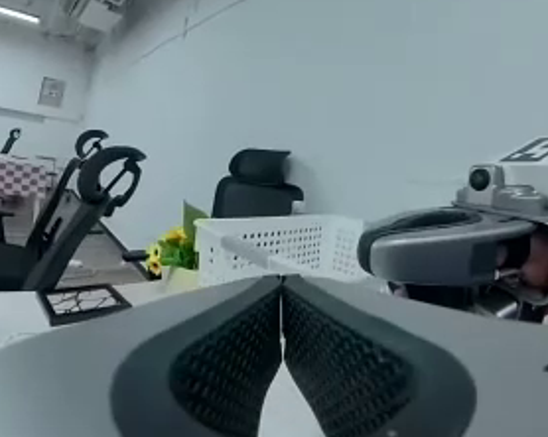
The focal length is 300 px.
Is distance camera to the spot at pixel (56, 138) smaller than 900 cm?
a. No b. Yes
b
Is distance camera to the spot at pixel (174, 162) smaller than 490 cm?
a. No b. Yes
b
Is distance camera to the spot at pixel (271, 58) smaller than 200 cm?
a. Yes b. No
a
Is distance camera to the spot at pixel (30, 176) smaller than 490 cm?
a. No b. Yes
b
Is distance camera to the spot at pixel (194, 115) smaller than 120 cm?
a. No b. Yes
a
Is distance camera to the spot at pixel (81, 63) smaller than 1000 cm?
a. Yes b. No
a
